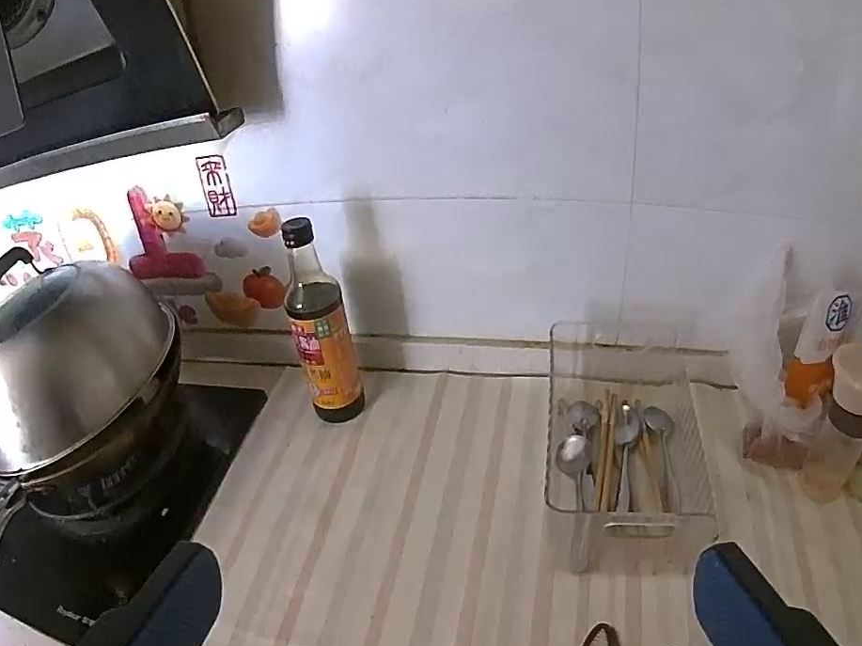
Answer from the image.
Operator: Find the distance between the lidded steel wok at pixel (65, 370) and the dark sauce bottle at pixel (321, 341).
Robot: Roughly 266 millimeters
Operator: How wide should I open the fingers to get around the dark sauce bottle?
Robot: Roughly 61 millimeters
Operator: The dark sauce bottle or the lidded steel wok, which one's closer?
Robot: The lidded steel wok
